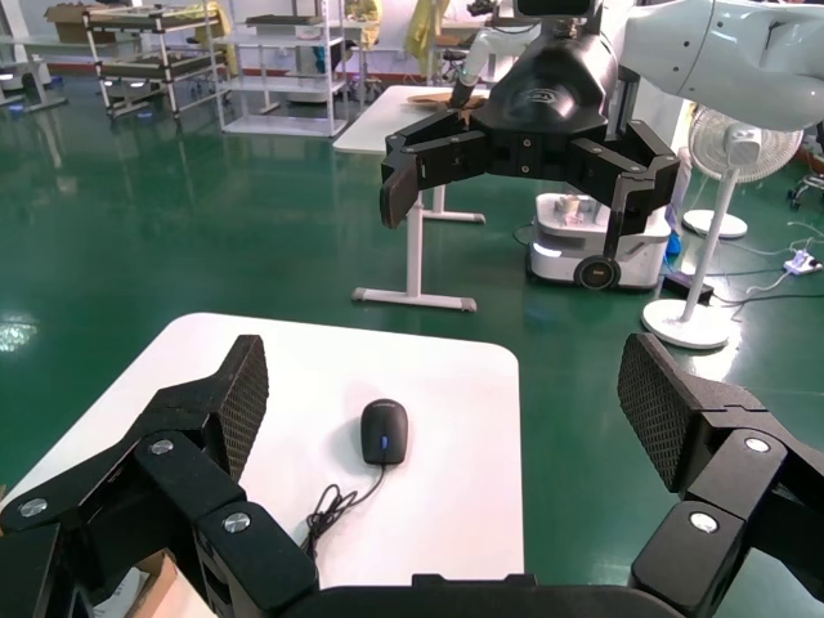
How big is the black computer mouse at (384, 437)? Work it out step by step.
Real span ≈ 7.9 cm
Edges: (384, 399), (384, 465)
Span in pixels = 465 − 399 = 66 px
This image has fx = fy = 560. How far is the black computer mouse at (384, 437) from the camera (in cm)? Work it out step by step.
Distance from the camera = focal length × real span ÷ span in pixels = 560 × 7.9 ÷ 66 = 67.0 cm
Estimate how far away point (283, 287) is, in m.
2.53
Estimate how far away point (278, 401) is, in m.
0.78
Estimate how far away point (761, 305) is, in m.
2.36
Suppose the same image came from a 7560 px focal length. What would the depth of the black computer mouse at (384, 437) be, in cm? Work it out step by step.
Distance from the camera = focal length × real span ÷ span in pixels = 7560 × 7.9 ÷ 66 = 904.9 cm
